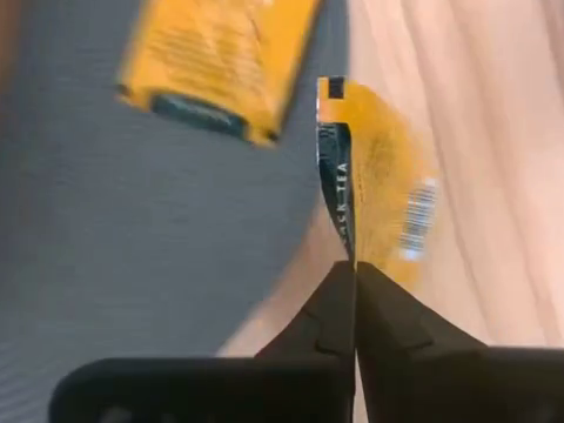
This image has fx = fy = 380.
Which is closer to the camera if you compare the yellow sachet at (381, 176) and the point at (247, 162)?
The yellow sachet at (381, 176).
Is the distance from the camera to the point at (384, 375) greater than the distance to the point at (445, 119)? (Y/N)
N.
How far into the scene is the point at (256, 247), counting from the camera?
0.158 m.
